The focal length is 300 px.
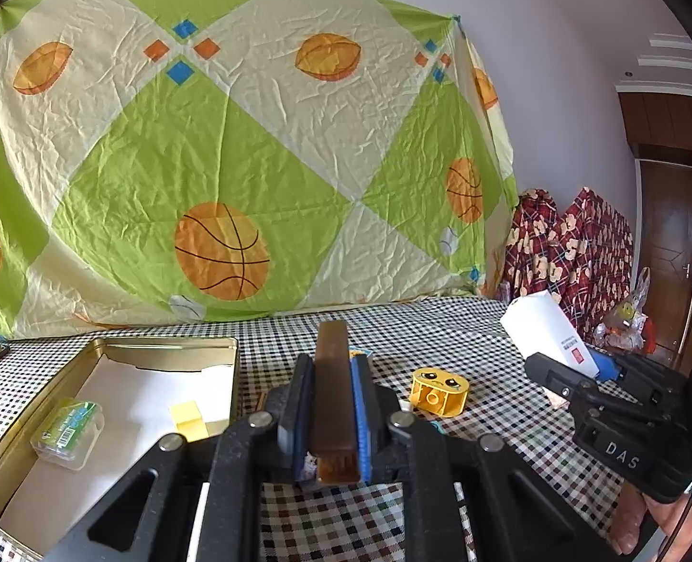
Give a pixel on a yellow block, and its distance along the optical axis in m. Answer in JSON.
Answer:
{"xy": [188, 417], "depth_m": 0.193}

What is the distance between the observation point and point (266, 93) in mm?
405

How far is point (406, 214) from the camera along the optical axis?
57.9 cm

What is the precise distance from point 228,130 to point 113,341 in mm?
353

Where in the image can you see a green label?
(68, 425)

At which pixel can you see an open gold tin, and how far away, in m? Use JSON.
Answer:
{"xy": [101, 345], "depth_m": 0.262}

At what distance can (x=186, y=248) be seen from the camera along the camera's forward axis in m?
0.402

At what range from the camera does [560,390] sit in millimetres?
128

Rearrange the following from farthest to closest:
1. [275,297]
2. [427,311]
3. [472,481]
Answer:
[427,311] → [275,297] → [472,481]

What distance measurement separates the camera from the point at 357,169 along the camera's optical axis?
51.1 centimetres

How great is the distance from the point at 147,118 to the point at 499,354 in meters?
0.657

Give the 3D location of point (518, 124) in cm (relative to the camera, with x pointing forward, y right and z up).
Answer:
(70.9, 54.9, 49.6)

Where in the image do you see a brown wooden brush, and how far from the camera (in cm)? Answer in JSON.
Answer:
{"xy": [334, 393], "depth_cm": 10.7}

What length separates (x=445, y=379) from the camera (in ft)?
0.919

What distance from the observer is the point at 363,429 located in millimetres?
76

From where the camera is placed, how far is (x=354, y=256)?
54.3 cm

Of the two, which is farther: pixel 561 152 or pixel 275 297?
pixel 561 152

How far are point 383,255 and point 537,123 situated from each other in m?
0.812

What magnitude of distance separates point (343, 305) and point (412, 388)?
11.47 inches

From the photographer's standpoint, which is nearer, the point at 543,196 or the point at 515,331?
the point at 515,331

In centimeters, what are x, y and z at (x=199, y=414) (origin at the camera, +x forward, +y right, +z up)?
(19.9, -11.9, -10.9)
